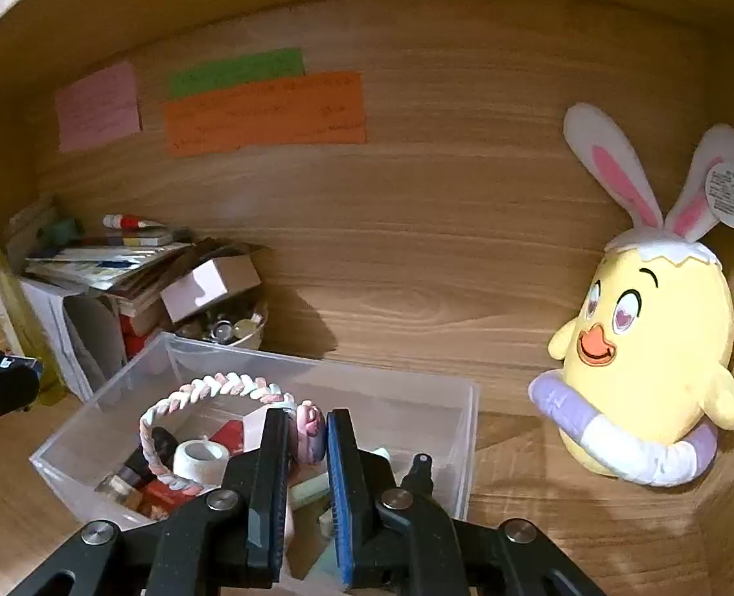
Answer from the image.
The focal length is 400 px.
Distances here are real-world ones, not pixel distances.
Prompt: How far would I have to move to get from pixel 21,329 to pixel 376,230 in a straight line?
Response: Just about 37.0 cm.

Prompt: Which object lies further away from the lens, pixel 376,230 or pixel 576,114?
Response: Pixel 376,230 lies farther out.

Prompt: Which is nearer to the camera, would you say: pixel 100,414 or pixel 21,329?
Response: Pixel 100,414, by the look of it.

